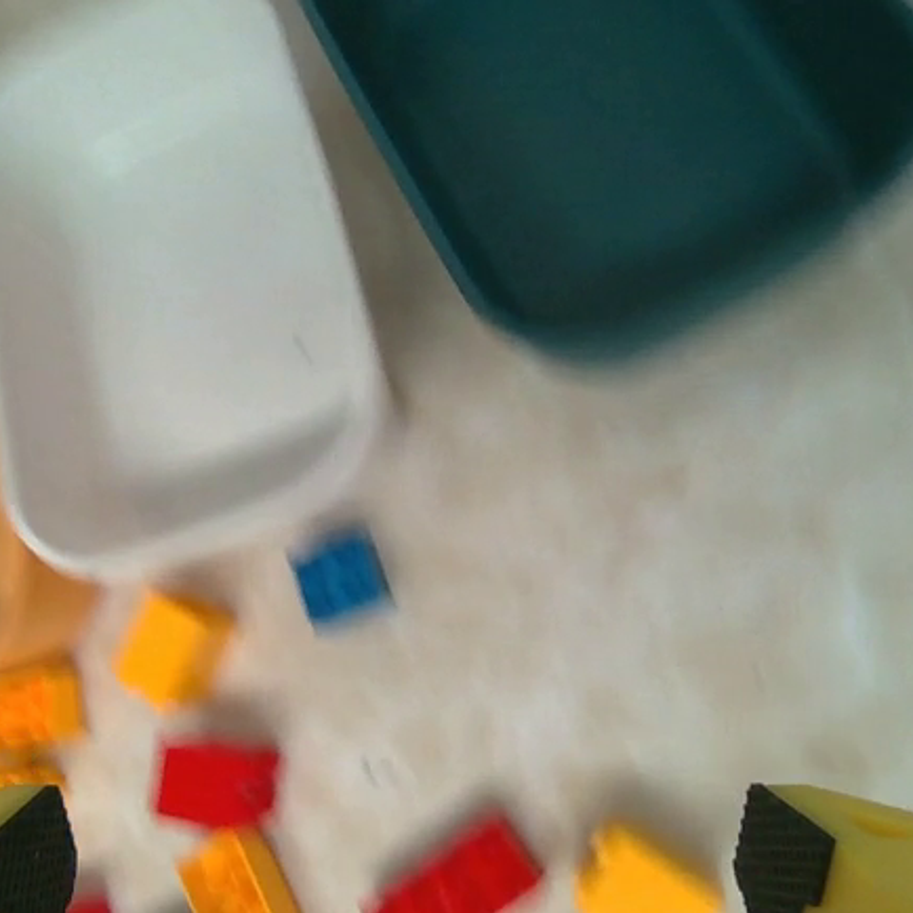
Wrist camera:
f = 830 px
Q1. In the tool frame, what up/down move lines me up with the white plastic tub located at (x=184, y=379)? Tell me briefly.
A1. Go 4.0cm down.

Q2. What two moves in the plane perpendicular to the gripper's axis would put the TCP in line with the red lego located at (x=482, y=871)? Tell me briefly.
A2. Shift 2.9cm to the right and 17.3cm down.

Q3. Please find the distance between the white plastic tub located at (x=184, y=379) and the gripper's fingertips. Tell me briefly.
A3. roughly 32.9cm

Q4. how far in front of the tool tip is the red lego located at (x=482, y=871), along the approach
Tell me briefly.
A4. I'd say 14.3cm.

